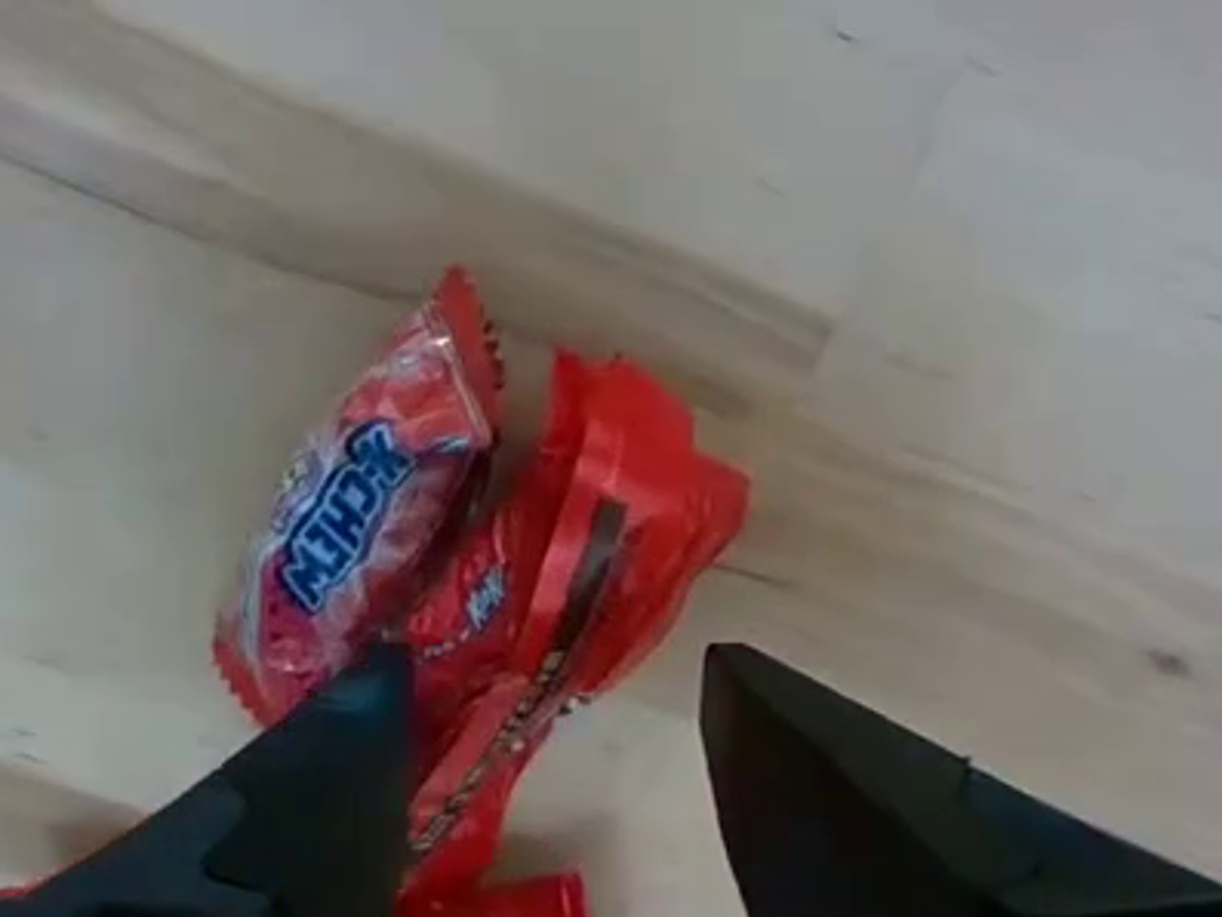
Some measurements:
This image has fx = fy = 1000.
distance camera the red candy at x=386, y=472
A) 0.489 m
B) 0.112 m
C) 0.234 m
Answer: B
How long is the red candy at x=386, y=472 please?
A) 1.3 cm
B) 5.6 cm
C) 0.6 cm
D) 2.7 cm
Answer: B
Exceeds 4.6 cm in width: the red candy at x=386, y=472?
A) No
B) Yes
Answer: A
